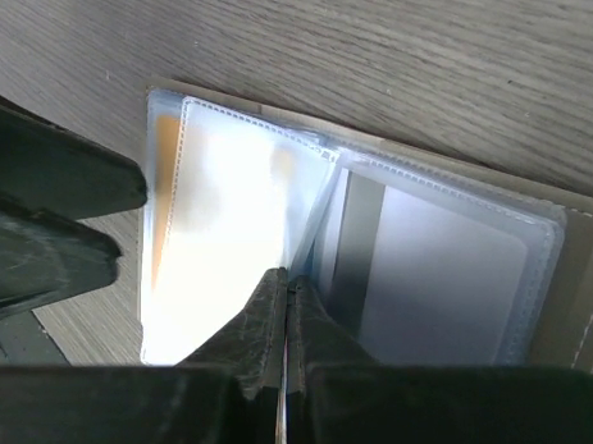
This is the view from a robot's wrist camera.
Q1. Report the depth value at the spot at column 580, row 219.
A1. That's 99 millimeters.

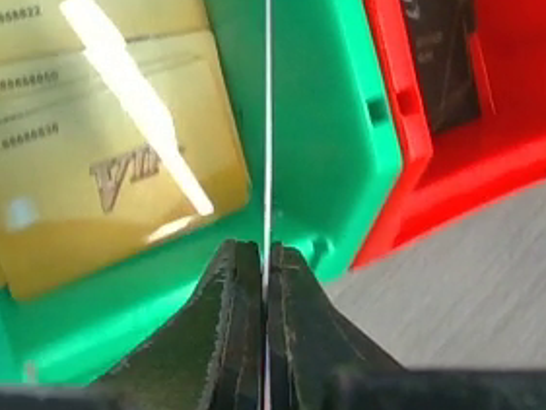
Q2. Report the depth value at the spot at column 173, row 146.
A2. That's 251 millimeters.

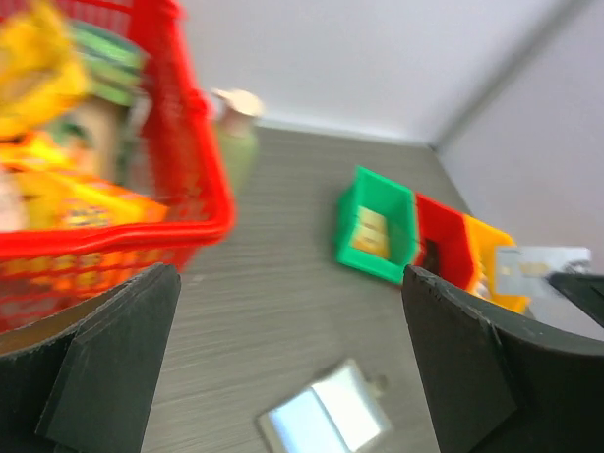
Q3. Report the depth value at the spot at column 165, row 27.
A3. That's 434 millimeters.

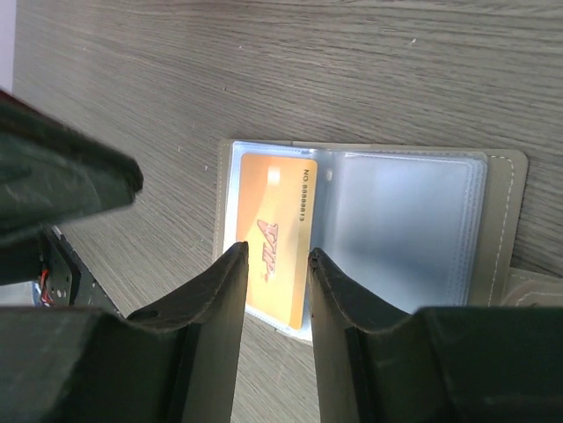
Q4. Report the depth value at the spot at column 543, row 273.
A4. That's 116 millimeters.

